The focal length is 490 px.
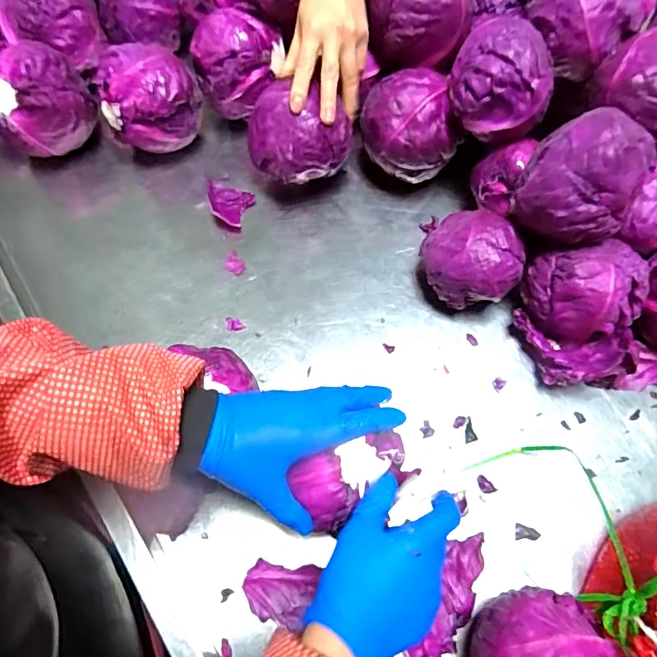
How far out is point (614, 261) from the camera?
1.473 feet

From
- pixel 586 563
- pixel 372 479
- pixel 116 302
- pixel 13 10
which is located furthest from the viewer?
pixel 13 10

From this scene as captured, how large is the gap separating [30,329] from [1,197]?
0.402 metres

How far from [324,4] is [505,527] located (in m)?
0.539

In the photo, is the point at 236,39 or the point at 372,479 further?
the point at 236,39

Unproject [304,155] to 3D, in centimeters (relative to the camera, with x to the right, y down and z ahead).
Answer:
(-2.5, -18.3, 53.9)

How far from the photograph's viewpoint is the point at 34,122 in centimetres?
57.5

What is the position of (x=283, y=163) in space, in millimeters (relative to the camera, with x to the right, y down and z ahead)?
(-48, -180, 553)

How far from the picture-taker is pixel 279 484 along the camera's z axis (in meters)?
0.355

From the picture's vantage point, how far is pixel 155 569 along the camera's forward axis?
1.428 ft

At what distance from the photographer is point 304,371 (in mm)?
516

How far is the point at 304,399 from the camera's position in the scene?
38.5cm

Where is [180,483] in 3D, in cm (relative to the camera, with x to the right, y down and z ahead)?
(-14.1, 14.9, 46.3)

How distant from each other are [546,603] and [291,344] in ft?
1.098

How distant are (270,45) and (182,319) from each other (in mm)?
329

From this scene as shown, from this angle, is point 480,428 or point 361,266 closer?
point 480,428

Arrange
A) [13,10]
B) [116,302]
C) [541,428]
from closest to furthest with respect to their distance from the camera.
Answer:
[541,428]
[116,302]
[13,10]

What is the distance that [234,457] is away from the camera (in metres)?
0.344

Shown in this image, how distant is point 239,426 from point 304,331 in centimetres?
20.4

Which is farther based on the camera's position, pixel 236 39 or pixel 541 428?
pixel 236 39

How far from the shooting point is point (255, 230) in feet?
1.978

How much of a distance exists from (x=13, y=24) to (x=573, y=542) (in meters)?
0.843

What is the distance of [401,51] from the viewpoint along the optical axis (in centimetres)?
55.2
